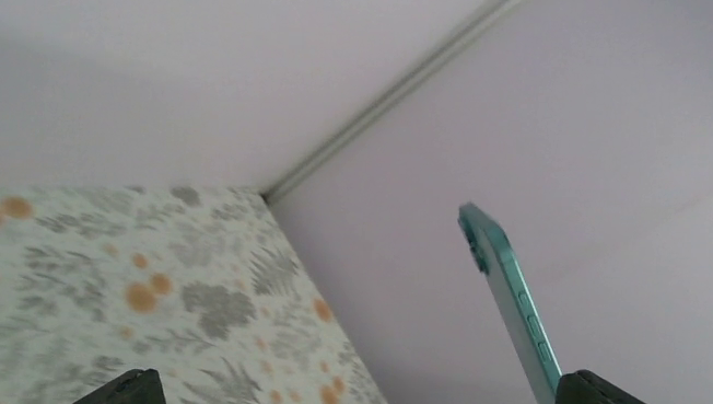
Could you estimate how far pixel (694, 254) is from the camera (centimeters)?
71
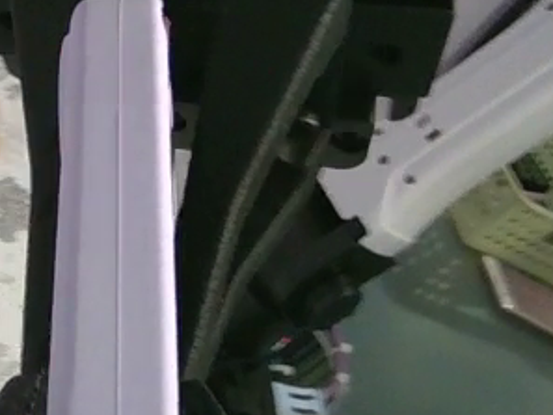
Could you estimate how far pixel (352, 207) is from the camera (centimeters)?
48
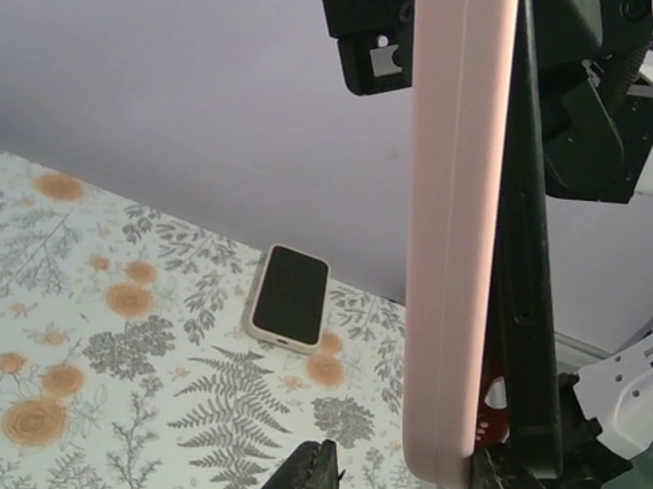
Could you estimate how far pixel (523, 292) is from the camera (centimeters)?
8
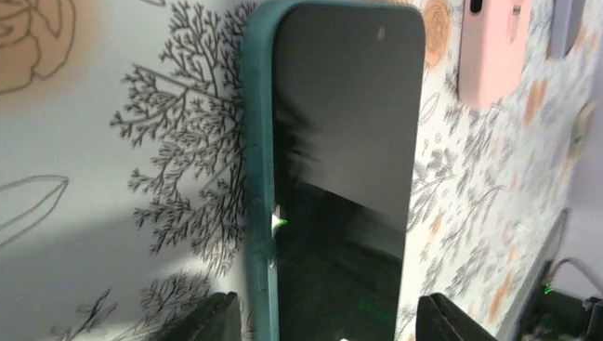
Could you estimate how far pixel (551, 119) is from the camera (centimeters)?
42
